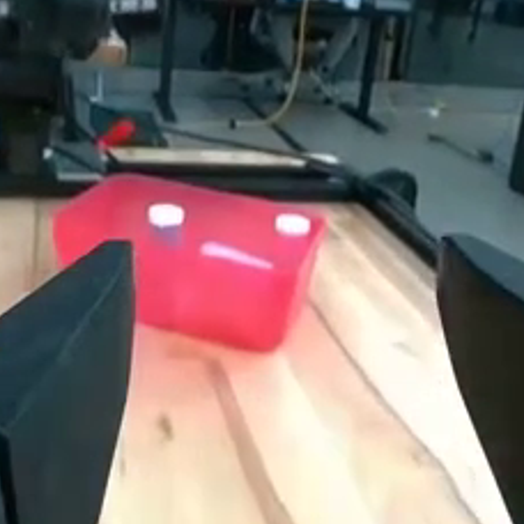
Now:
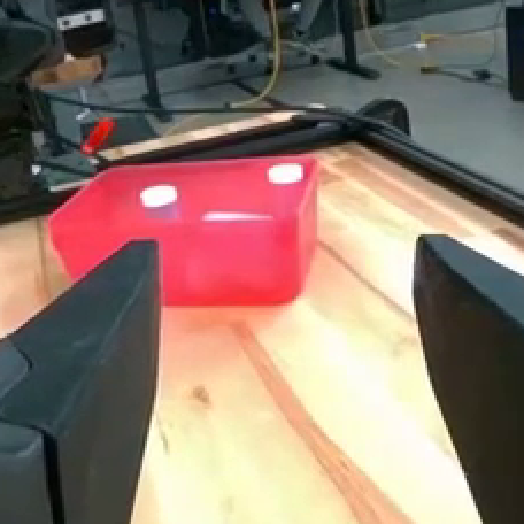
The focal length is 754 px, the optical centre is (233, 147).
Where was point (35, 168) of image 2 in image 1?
[47, 152]
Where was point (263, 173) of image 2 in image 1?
[271, 218]
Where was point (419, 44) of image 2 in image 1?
[432, 111]
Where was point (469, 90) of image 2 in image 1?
[470, 169]
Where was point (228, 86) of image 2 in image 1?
[238, 103]
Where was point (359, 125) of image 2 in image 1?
[370, 191]
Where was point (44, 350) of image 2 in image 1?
on the gripper
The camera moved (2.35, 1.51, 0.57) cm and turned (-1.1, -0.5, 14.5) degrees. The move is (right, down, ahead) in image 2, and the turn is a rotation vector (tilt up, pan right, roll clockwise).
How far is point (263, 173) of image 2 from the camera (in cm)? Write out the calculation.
Match in image 1: (271, 218)
Lens distortion: small
With the camera's turn undone = (271, 218) rotated by (1.1, 0.5, -14.5) degrees = (292, 191)
Shift in x = 292 - 263 = 29 px
Pixels from centre = 292 - 233 = 59 px
Depth = (focal length · move right - pixels from centre · move ahead) / shift = (754 · 2.35 - 59 · 0.57) / 29 = (1771.9 - 33.63) / 29 = 1738.27 / 29 = 59.9 cm
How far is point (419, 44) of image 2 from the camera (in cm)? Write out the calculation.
Match in image 1: (432, 111)
Lens distortion: small
With the camera's turn undone = (432, 111) rotated by (1.1, 0.5, -14.5) degrees = (422, 47)
Shift in x = 422 - 419 = 3 px, too small to triangulate
Estimated depth ≈ 512.1 cm
